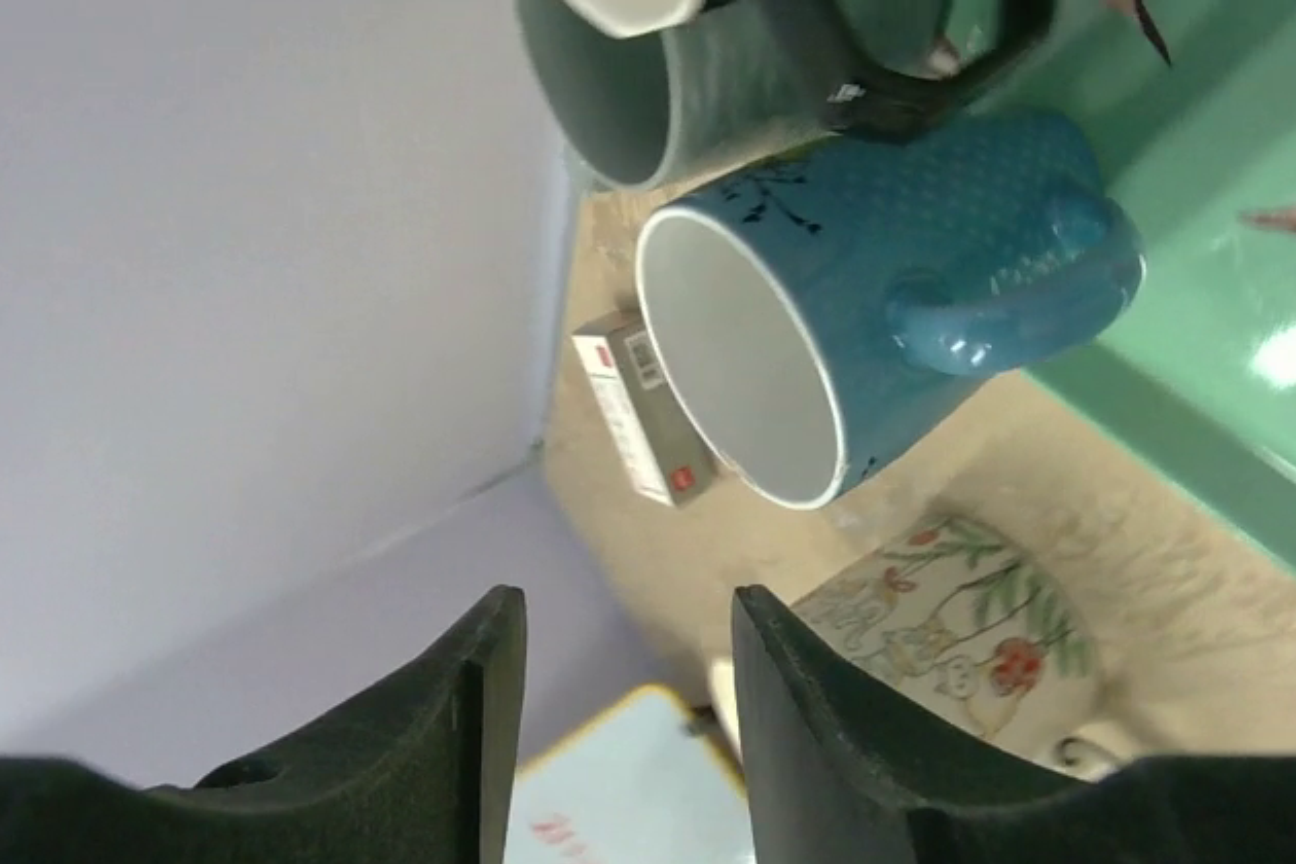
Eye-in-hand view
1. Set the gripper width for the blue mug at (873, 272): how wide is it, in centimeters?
~6.6 cm
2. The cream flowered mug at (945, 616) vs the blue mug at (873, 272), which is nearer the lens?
the blue mug
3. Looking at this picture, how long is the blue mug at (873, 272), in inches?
~4.7 in
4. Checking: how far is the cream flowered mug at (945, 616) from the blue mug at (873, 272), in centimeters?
~17.0 cm
